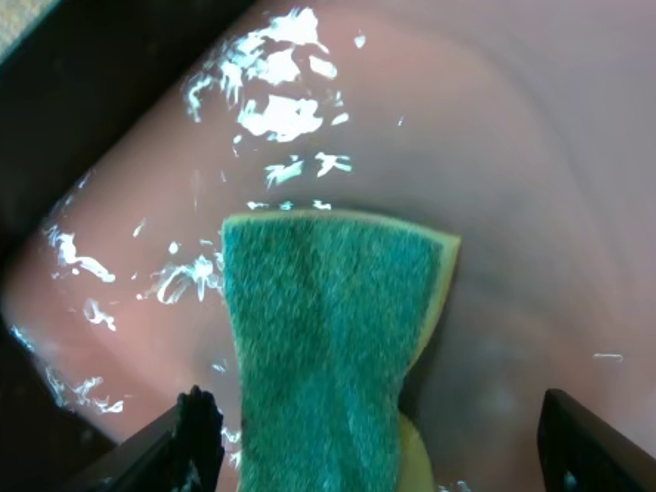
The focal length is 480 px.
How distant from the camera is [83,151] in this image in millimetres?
135

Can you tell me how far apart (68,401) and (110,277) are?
0.037m

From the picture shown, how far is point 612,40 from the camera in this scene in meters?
0.124

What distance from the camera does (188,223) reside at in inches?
5.56

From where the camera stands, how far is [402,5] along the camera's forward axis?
0.429 ft

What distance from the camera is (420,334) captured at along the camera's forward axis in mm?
119

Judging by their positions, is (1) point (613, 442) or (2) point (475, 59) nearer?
(1) point (613, 442)

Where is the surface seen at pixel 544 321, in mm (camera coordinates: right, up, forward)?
(62, -21, 130)

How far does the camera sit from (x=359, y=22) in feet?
0.434

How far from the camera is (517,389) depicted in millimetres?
132

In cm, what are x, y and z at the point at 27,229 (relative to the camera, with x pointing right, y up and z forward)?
(-8.4, 0.5, 14.4)

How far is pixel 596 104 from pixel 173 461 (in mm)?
131

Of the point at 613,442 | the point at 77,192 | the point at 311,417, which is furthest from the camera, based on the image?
the point at 77,192

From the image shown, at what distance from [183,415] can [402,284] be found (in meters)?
0.058

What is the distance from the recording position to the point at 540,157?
0.419ft

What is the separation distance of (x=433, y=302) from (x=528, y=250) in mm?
34

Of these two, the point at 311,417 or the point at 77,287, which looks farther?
the point at 77,287

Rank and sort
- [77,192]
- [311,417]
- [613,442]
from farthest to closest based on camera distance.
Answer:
[77,192]
[311,417]
[613,442]

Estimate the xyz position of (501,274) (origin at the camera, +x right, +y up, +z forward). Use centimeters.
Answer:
(4.9, -0.8, 13.1)

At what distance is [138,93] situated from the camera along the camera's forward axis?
13.2 cm

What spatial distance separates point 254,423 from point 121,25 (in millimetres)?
96
